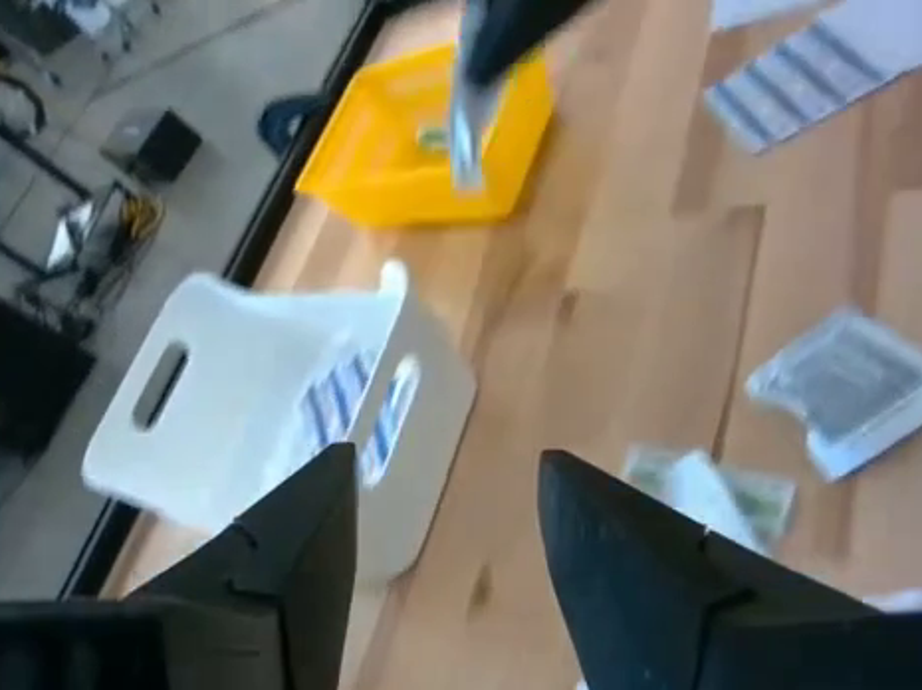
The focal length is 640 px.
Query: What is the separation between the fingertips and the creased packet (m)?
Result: 0.196 m
